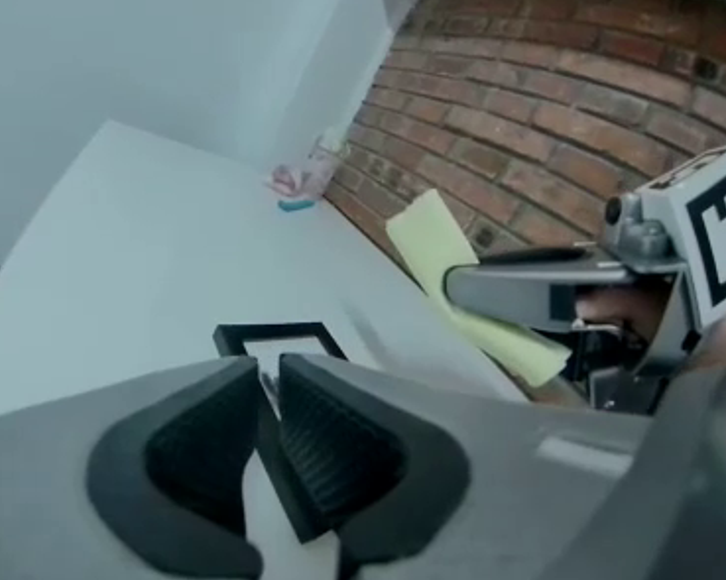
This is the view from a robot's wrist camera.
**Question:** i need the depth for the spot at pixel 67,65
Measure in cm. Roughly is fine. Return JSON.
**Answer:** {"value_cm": 34}

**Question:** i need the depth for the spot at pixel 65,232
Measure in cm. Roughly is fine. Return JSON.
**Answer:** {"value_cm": 17}

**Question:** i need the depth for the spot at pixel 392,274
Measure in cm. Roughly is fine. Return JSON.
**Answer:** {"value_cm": 59}

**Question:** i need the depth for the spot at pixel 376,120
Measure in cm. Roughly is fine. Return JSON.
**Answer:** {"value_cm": 72}

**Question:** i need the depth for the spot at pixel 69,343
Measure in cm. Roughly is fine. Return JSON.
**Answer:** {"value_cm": 12}

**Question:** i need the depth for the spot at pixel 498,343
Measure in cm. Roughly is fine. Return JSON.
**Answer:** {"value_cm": 18}

